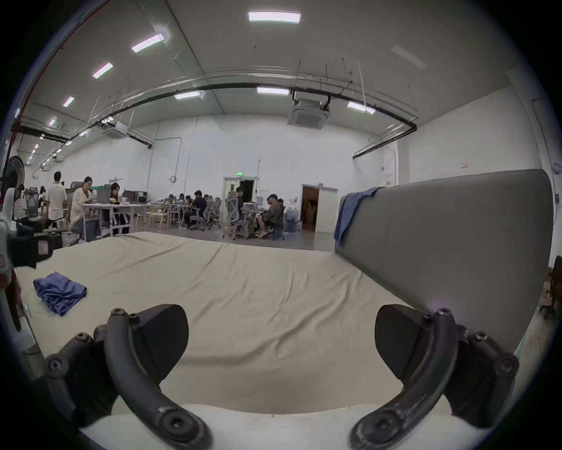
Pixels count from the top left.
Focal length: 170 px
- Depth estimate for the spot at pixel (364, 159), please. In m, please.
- 7.30 meters
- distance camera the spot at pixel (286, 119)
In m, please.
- 6.95 meters
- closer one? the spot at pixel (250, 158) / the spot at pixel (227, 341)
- the spot at pixel (227, 341)
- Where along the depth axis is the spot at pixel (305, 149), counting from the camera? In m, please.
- 7.14 meters
